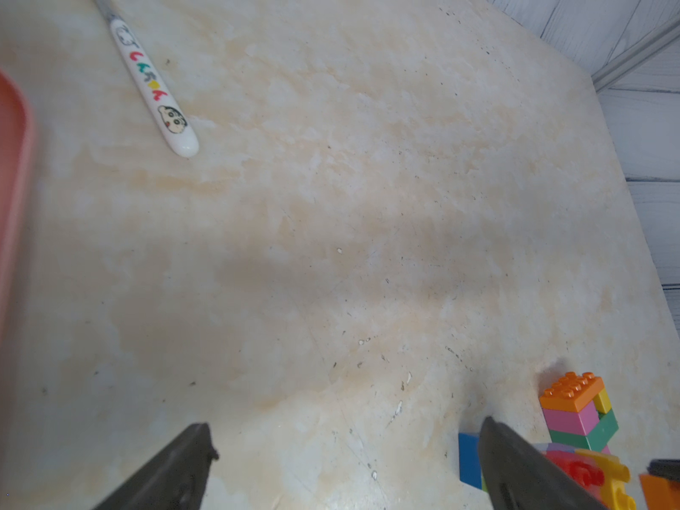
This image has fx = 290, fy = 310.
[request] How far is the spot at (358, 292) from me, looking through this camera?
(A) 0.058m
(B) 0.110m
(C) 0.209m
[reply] C
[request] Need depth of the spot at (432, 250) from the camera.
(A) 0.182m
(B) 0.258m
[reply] B
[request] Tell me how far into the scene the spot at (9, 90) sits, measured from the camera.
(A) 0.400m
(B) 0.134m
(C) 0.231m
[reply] B
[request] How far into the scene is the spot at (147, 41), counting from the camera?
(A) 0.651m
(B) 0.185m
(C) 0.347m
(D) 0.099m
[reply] B
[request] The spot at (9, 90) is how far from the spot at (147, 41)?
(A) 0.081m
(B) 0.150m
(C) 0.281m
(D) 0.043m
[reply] A
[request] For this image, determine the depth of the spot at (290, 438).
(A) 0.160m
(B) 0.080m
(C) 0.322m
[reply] A
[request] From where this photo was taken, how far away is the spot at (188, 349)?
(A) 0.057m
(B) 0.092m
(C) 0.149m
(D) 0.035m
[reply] C
